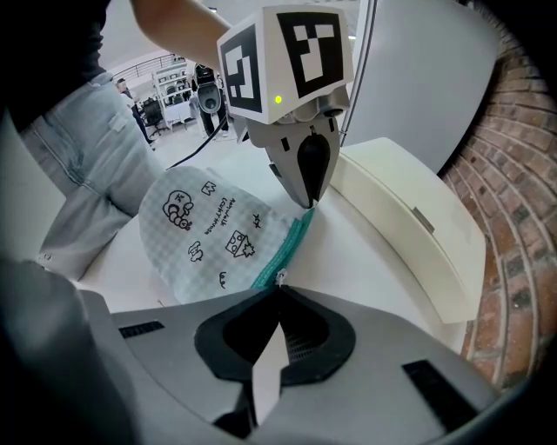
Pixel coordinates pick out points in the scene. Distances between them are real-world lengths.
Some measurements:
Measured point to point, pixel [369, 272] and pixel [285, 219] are 4.9 in apart.
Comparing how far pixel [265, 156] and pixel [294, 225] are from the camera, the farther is pixel [265, 156].
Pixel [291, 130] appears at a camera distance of 4.2 in.
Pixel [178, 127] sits 103.2 in from the camera.
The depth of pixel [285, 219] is 5.9 in.
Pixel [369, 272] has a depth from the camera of 5.4 in.
